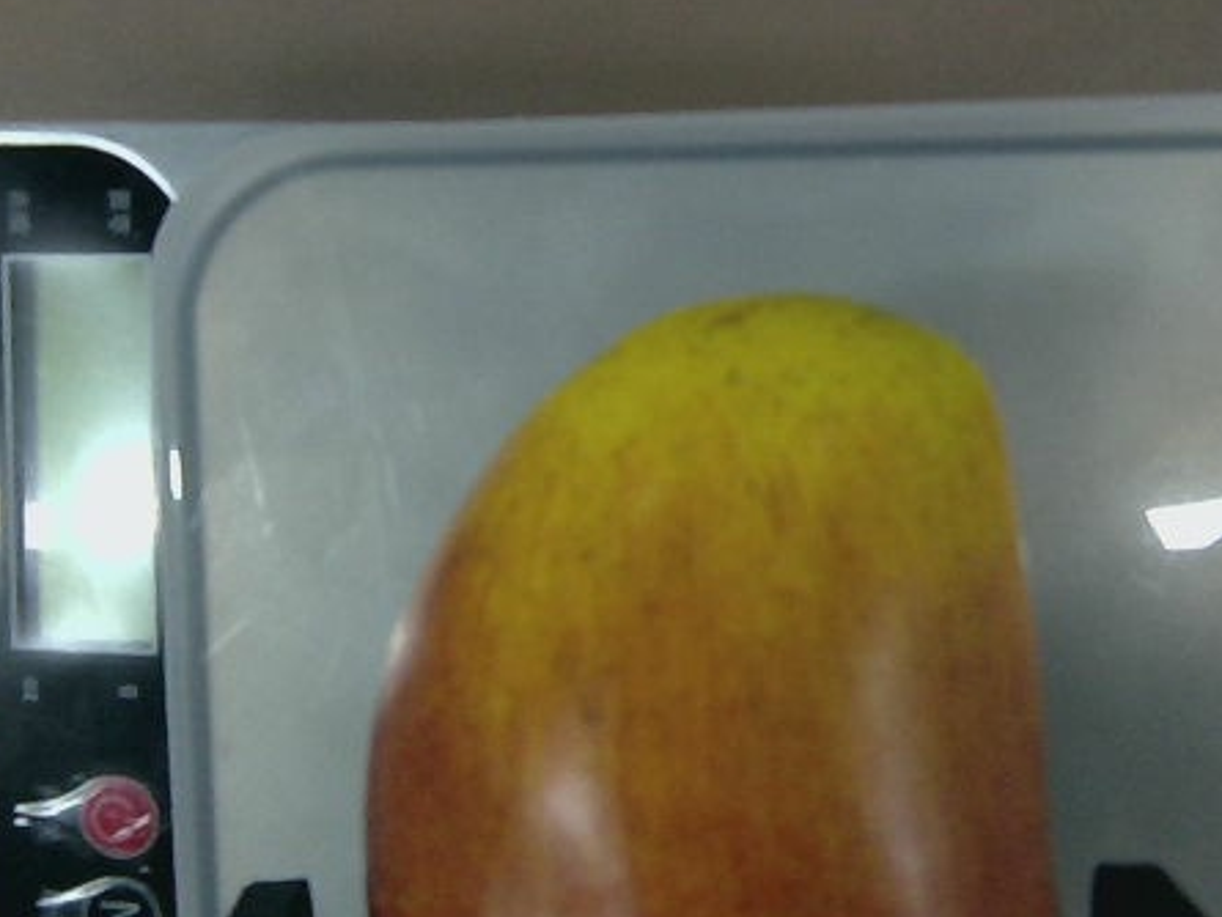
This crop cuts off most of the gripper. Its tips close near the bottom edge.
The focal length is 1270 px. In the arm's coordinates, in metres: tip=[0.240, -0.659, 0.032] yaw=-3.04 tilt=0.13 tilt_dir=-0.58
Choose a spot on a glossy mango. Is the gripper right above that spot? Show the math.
Glossy mango: at (712, 838)
Going straight down, the gripper lands at: (700, 820)
Gap right in the image ≈ 0.004 m
Gap up in the image ≈ 0.027 m
Image right, in the arm's axes = (cos(yaw), sin(yaw)) = (cos(-3.04), sin(-3.04)) = (-0.995, -0.101)
Image up, in the arm's axes = (-sin(yaw), cos(yaw)) = (0.101, -0.995)
Move = gap right × image right + gap up × image up = 0.004 × (-0.995, -0.101) + 0.027 × (0.101, -0.995) = (-0.001, -0.027) m
Target = tip + move = (0.240, -0.659) + (-0.001, -0.027) = (0.239, -0.686) m
Distance to move = √((-0.001)² + (-0.027)²) = 0.027 m
Lined up (within 0.02 m)? 0.027 ≥ 0.02, so no
